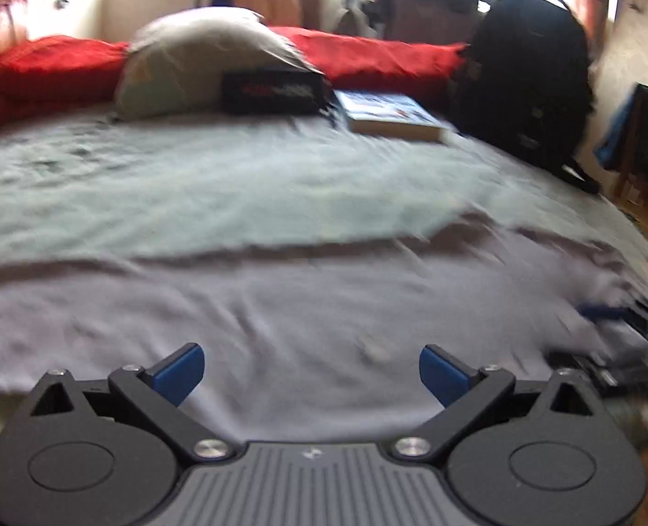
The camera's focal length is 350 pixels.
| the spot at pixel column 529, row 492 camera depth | 1.6 inches. |
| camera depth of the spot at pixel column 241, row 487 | 1.8 inches. |
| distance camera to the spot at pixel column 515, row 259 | 12.2 inches. |
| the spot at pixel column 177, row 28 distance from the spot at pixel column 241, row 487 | 35.8 inches. |
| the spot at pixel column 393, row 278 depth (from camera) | 10.5 inches. |
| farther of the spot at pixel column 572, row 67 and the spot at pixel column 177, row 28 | The spot at pixel column 177, row 28. |
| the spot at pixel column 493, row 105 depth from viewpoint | 25.9 inches. |
